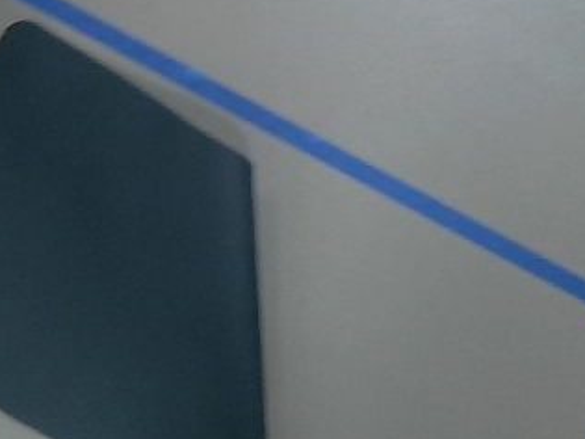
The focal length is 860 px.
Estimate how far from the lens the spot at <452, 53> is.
Somewhere near 0.415 m.
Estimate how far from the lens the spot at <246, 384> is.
Somewhere near 0.414 m.
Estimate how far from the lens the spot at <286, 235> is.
Somewhere near 0.412 m.
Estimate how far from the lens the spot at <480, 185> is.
Somewhere near 0.424 m.
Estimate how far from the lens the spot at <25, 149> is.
Somewhere near 0.387 m.
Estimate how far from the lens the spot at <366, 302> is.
Somewhere near 0.422 m.
